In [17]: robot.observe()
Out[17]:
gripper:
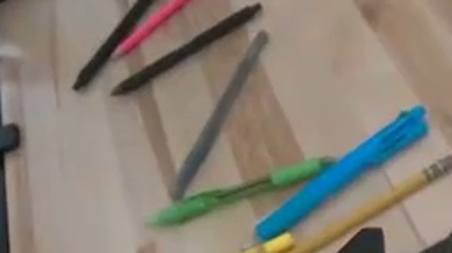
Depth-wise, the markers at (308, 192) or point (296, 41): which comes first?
markers at (308, 192)
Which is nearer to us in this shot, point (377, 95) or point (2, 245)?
point (377, 95)
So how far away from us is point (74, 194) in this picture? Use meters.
0.477
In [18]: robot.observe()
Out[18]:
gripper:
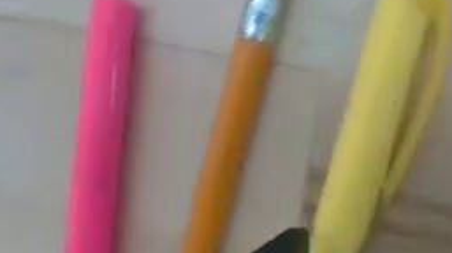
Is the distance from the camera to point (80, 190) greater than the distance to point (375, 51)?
Yes.
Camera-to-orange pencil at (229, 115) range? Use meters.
0.130
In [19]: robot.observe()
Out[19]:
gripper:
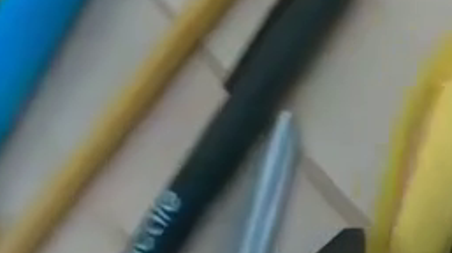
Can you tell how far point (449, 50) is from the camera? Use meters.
0.106
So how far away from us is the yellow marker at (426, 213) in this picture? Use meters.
0.099
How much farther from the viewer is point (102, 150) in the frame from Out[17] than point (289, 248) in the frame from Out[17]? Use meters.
0.132
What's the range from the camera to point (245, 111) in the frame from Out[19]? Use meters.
0.122
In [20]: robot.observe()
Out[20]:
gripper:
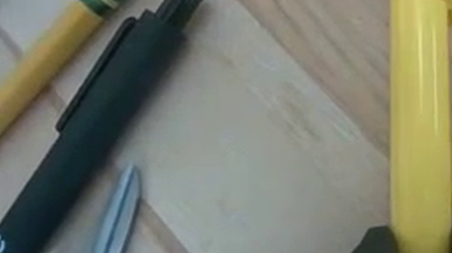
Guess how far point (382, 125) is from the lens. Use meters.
0.103
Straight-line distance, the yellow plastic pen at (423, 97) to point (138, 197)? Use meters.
0.059
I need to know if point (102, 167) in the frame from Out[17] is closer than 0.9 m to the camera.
Yes.
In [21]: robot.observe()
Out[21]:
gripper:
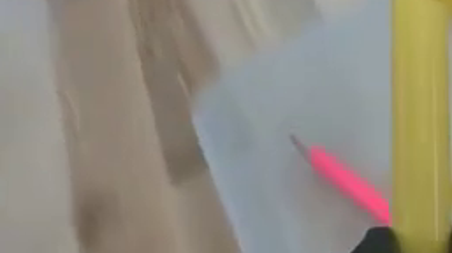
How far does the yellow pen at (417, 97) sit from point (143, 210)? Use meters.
0.167
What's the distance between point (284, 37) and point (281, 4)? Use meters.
0.021
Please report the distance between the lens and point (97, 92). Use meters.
0.293
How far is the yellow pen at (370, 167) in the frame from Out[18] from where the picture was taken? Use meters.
0.119
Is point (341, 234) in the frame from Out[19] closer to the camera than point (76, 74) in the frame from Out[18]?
Yes.
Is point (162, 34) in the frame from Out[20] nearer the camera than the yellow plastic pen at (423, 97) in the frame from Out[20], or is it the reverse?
yellow plastic pen at (423, 97) in the frame from Out[20]
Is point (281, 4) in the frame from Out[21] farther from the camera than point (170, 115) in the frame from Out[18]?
Yes.
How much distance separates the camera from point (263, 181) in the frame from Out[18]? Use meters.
0.133
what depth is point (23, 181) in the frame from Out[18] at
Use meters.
0.156
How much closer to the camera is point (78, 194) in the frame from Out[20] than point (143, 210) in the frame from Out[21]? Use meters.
0.126
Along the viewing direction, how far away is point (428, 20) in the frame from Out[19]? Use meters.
0.109
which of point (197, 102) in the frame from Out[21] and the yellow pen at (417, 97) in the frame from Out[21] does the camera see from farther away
point (197, 102) in the frame from Out[21]
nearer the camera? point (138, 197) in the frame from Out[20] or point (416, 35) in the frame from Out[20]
point (416, 35) in the frame from Out[20]
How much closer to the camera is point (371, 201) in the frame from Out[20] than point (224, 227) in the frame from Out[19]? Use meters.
0.024
